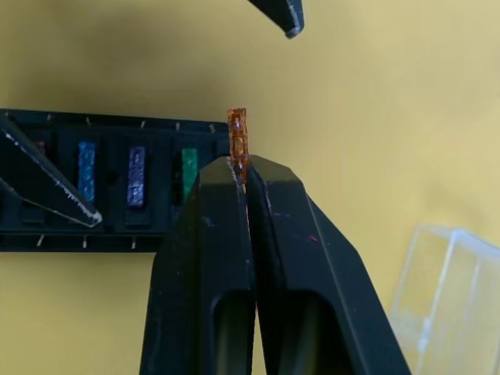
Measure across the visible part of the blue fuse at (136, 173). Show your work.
Real span ≈ 2.1 cm
Edge pixels: (135, 207), (137, 146)
Apparent span = √((137 − 135)² + (207 − 146)²) = 61 px
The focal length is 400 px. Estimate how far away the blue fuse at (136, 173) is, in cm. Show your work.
Depth = focal length × real span / apparent span = 400 × 2.1 / 61 = 13.8 cm
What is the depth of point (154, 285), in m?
0.06
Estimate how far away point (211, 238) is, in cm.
6.4
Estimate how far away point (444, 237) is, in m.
0.19
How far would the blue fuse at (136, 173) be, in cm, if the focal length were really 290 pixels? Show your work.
Depth = focal length × real span / apparent span = 290 × 2.1 / 61 = 10.0 cm
